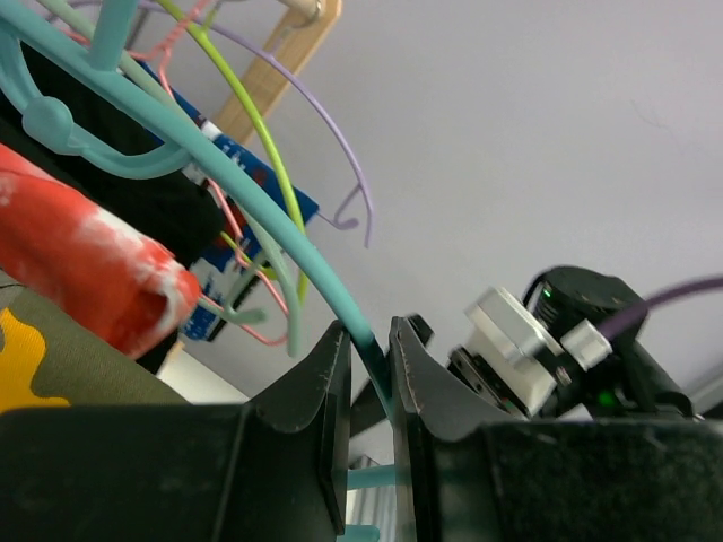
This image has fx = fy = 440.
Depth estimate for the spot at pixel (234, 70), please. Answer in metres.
0.570 metres

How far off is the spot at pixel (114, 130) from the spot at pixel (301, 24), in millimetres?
217 millimetres

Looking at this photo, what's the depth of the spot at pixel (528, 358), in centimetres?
24.0 centimetres

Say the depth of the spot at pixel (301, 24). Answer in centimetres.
45.7 centimetres

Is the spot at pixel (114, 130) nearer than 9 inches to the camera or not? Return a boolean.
false

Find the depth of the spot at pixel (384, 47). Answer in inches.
22.4 inches

